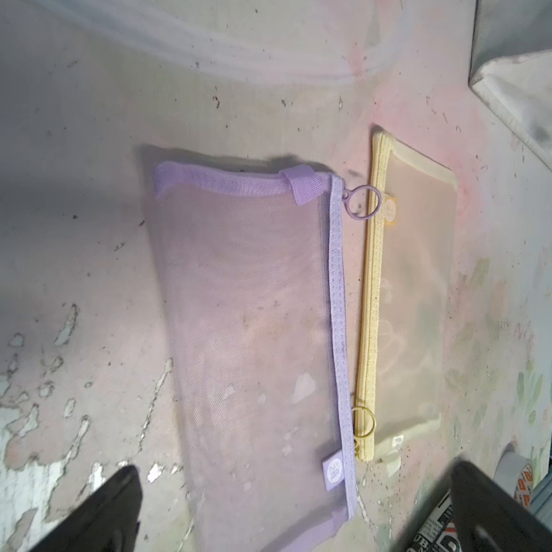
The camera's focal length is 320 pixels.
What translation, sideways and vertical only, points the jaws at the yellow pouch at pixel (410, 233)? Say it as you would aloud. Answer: right by ten centimetres, up by zero centimetres
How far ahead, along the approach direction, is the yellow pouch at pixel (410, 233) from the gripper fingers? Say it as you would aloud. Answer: twenty centimetres
